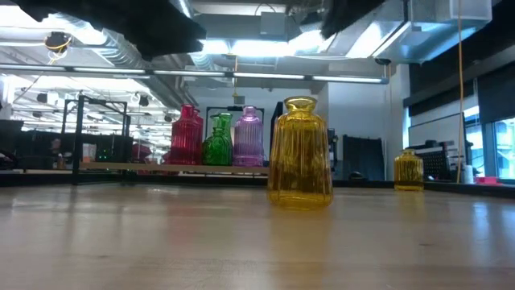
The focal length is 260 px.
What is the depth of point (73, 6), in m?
0.320
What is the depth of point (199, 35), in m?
0.349
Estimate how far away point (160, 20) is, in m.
0.329
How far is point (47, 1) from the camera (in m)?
0.318
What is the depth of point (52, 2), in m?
0.318
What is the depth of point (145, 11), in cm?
30.6
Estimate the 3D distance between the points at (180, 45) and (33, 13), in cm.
17.5
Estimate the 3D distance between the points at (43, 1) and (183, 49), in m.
0.169
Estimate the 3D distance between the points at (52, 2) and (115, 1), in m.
0.120
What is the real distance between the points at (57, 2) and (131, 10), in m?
0.121
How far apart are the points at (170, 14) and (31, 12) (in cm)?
16.4
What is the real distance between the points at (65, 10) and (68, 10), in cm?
0.5
